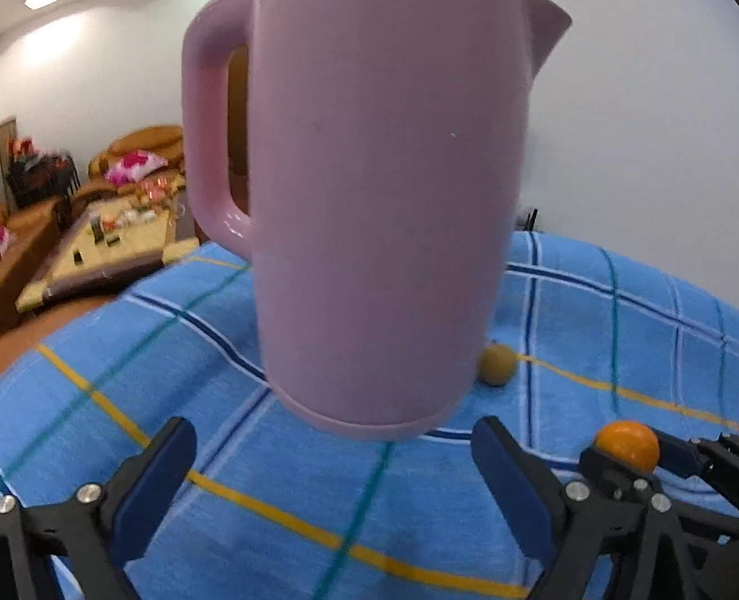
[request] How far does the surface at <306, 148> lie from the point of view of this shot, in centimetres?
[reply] Around 10.6 cm
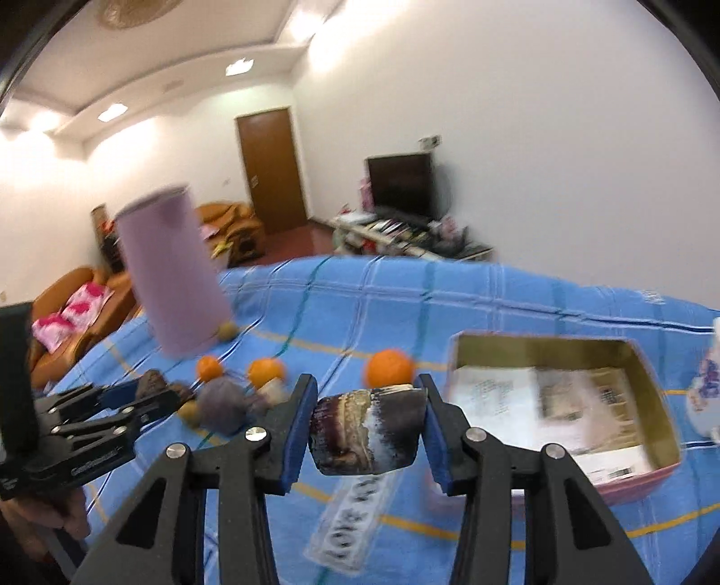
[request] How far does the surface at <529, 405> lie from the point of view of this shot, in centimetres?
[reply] Around 20.1 cm
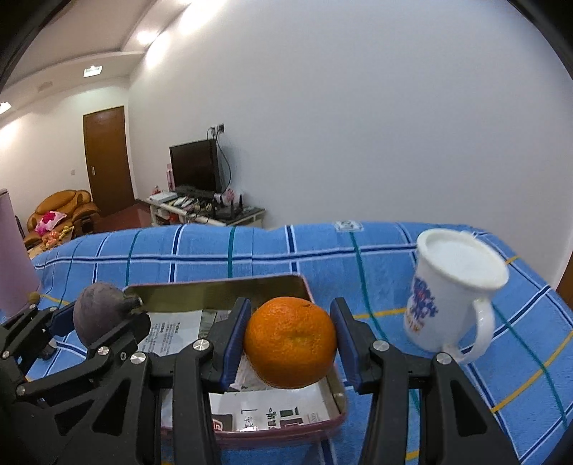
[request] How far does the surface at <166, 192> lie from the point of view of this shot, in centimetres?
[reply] Around 210.4 cm
